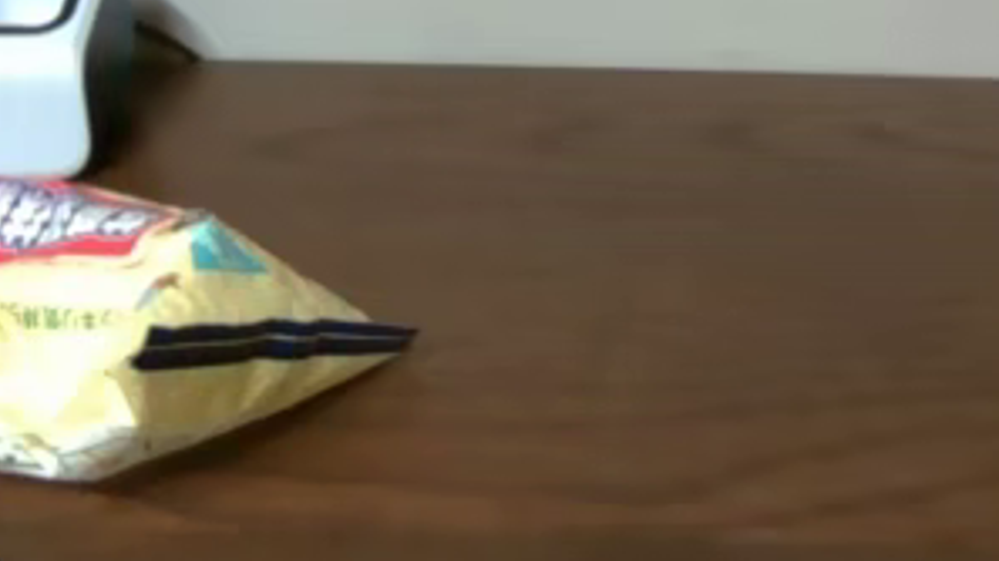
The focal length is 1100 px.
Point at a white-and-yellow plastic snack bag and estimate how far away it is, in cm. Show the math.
Pixel: (48, 327)
Opposite edges: (1, 468), (44, 182)
Size in pixels = √((44 − 1)² + (468 − 182)²) = 289 px
Physical size ≈ 9.4 cm
Depth = focal length × physical size / size in pixels = 1100 × 9.4 / 289 = 35.8 cm
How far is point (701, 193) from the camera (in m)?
0.50
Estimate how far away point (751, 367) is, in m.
0.39
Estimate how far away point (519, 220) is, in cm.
47.6
